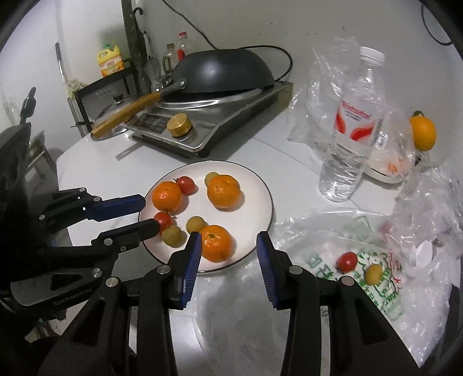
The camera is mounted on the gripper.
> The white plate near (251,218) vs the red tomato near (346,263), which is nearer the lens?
Closer: the red tomato
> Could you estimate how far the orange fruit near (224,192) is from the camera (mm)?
219 mm or so.
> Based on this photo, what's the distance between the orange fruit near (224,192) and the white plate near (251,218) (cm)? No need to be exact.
I get 5 cm.
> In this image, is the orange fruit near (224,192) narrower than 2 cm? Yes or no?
No.
